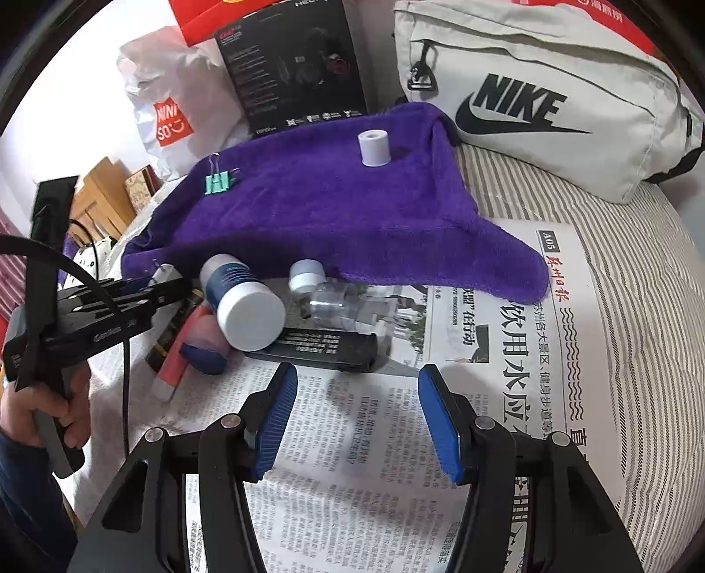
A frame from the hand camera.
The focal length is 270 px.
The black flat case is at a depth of 14.3 centimeters.
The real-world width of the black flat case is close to 2.1 centimeters.
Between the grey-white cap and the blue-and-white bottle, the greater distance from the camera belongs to the grey-white cap.
